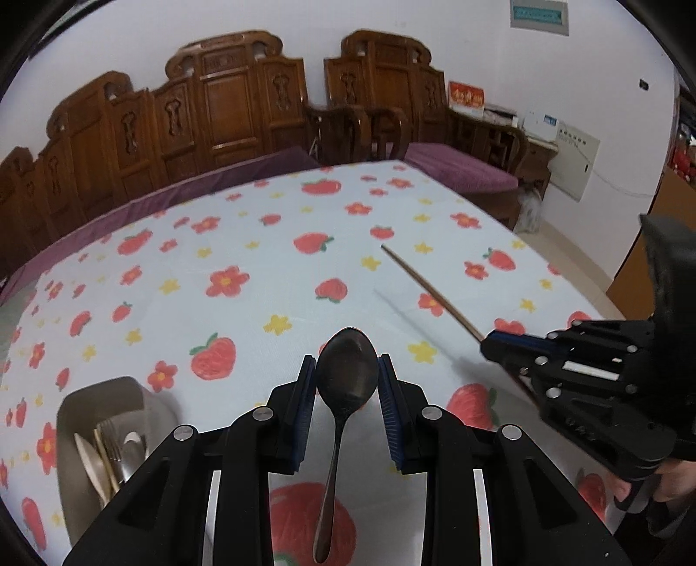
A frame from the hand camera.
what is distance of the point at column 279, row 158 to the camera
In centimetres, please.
96.3 centimeters.
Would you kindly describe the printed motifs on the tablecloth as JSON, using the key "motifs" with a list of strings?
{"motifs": ["strawberries", "red flowers", "yellow flowers"]}
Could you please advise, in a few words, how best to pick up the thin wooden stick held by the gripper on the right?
Grip it gently around its shaft.
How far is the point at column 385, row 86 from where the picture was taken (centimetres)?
103.2 centimeters.
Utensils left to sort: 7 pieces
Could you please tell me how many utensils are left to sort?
7 pieces are left.
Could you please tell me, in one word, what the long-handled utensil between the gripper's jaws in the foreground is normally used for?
Eating
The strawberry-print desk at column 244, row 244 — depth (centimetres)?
35.6 centimeters.
